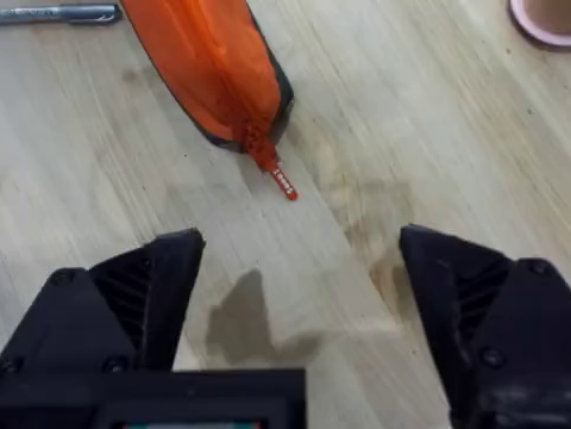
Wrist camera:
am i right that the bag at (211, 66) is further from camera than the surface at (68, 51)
No.
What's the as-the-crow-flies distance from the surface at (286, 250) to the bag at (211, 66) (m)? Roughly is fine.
Around 0.14 metres.
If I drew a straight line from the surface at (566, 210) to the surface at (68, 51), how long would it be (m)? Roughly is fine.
Around 0.41 metres.
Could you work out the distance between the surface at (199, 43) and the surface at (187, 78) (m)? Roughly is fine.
Around 0.03 metres.
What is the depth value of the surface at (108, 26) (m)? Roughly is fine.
Around 0.36 metres.
